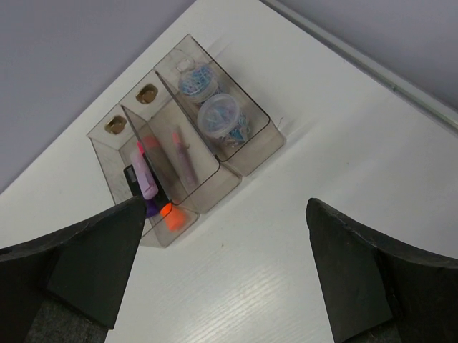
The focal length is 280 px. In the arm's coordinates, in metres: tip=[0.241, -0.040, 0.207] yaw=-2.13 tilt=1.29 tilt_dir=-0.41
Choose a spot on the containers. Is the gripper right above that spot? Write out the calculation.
Containers: pixel (257, 143)
Spot straight below the gripper: (315, 245)
Error right in the image ≈ -0.043 m
Error up in the image ≈ 0.114 m
Image right, in the arm's axes = (cos(yaw), sin(yaw)) = (cos(-2.13), sin(-2.13)) = (-0.531, -0.848)
Image up, in the arm's axes = (-sin(yaw), cos(yaw)) = (0.848, -0.531)
Move = error right × image right + error up × image up = -0.043 × (-0.531, -0.848) + 0.114 × (0.848, -0.531) = (0.120, -0.024) m
New position = tip + move = (0.241, -0.040) + (0.120, -0.024) = (0.361, -0.064) m
Distance to move = √(0.120² + (-0.024)²) = 0.122 m
Lined up (within 0.02 m)? 0.122 ≥ 0.02, so no
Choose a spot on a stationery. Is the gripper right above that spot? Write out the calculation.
Stationery: pixel (147, 182)
Spot straight below the gripper: (315, 245)
Error right in the image ≈ -0.226 m
Error up in the image ≈ 0.097 m
Image right, in the arm's axes = (cos(yaw), sin(yaw)) = (cos(-2.13), sin(-2.13)) = (-0.531, -0.848)
Image up, in the arm's axes = (-sin(yaw), cos(yaw)) = (0.848, -0.531)
Move = error right × image right + error up × image up = -0.226 × (-0.531, -0.848) + 0.097 × (0.848, -0.531) = (0.202, 0.140) m
New position = tip + move = (0.241, -0.040) + (0.202, 0.140) = (0.443, 0.100) m
Distance to move = √(0.202² + 0.140²) = 0.246 m
Lined up (within 0.02 m)? 0.246 ≥ 0.02, so no
